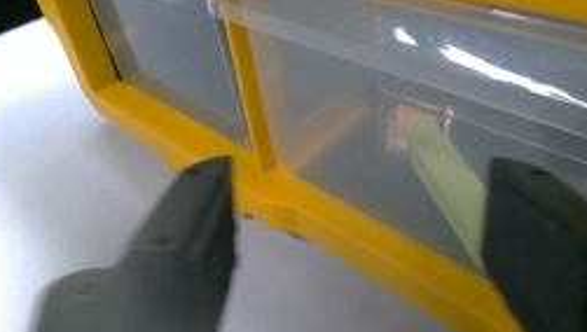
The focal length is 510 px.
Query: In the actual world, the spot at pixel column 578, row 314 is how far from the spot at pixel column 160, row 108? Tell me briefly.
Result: Roughly 20.4 cm in a straight line.
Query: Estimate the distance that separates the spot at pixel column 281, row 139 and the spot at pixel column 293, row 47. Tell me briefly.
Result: That's roughly 3.8 cm.
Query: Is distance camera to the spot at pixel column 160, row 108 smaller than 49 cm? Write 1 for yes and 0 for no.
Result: 1
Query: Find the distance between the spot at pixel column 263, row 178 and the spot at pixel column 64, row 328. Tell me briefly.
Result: Best guess: 13.0 cm.
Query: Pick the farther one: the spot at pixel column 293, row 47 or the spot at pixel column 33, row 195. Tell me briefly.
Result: That would be the spot at pixel column 33, row 195.
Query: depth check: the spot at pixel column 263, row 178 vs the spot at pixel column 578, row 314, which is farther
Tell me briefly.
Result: The more distant is the spot at pixel column 263, row 178.
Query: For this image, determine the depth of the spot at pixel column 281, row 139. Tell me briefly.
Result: Estimated at 18.0 cm.
